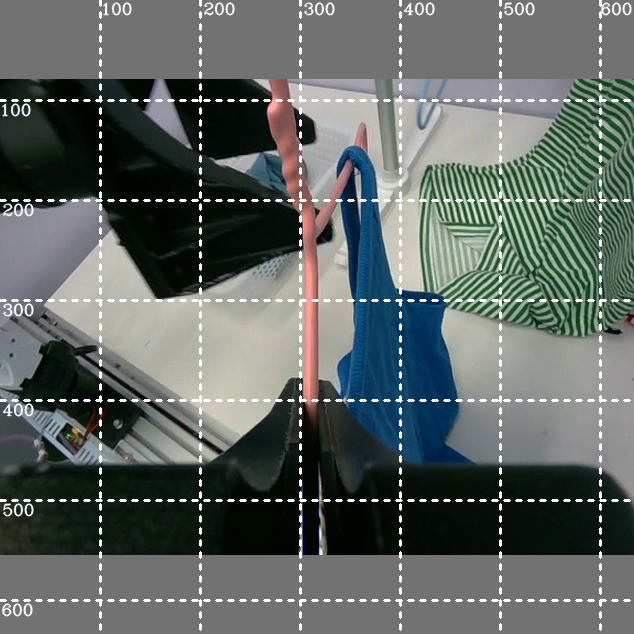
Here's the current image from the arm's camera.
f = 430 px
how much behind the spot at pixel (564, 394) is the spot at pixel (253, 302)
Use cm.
~19.0 cm
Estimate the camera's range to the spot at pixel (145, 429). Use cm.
~63.2 cm
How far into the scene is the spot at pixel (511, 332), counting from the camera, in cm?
~56.1 cm
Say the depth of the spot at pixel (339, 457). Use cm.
~7.8 cm
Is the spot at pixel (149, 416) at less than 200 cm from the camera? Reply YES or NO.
YES
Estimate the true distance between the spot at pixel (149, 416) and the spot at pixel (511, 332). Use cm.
~52.9 cm
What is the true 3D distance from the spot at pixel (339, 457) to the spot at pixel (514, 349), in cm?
~53.3 cm
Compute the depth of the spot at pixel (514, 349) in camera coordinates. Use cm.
~54.9 cm
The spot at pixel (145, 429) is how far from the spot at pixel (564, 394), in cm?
~56.7 cm
